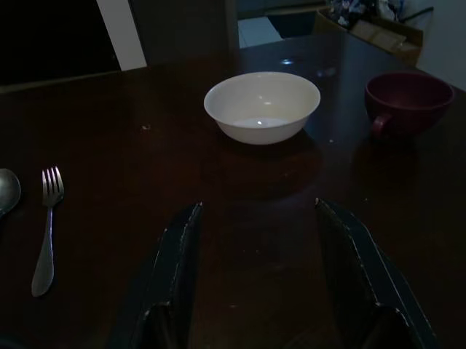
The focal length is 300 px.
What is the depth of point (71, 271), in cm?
27.2
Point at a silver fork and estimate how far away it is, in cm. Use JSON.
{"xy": [52, 183], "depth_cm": 35.9}
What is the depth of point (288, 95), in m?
0.425
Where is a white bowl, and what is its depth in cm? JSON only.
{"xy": [259, 108], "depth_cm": 44.0}
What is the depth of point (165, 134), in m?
0.426
